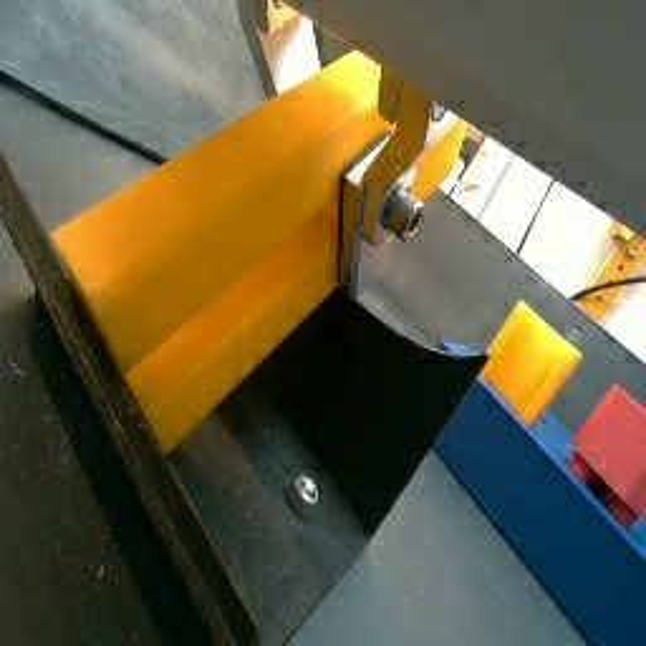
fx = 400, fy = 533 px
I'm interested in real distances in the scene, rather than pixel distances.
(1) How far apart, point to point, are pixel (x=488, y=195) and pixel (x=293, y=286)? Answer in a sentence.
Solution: The actual distance between pixel (x=488, y=195) and pixel (x=293, y=286) is close to 57.9 centimetres.
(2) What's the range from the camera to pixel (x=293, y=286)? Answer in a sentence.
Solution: The scene depth at pixel (x=293, y=286) is 12.3 centimetres.
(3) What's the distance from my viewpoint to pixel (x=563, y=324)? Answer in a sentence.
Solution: Pixel (x=563, y=324) sits 49.6 centimetres from the camera.
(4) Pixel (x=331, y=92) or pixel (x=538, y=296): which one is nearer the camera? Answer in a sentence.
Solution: In the depth comparison of pixel (x=331, y=92) and pixel (x=538, y=296), the closer one is pixel (x=331, y=92).
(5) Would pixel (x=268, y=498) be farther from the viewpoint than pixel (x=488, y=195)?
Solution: no
